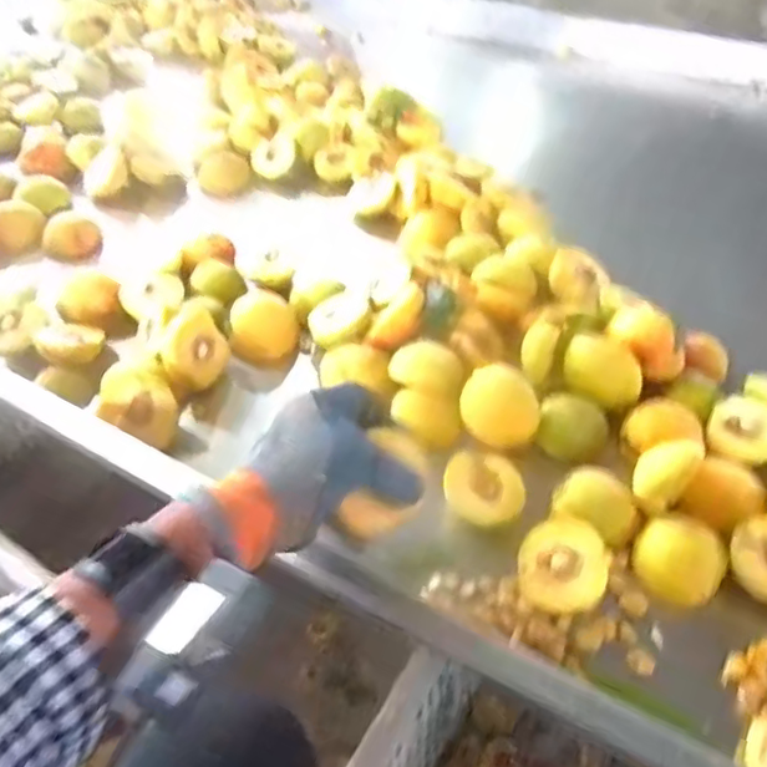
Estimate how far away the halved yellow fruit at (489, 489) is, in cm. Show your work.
Edge pixels: (442, 489), (525, 489)
Real size ≈ 6.1 cm
Size in the image = 525 - 442 = 83 px
Focal length ≈ 730 px
Depth = focal length · real size / size in the image = 730 · 6.1 / 83 = 53.7 cm
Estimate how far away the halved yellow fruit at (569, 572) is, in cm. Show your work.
Edge pixels: (564, 517), (564, 614)
Real size ≈ 6.4 cm
Size in the image = 614 - 517 = 97 px
Depth = focal length · real size / size in the image = 730 · 6.4 / 97 = 48.2 cm
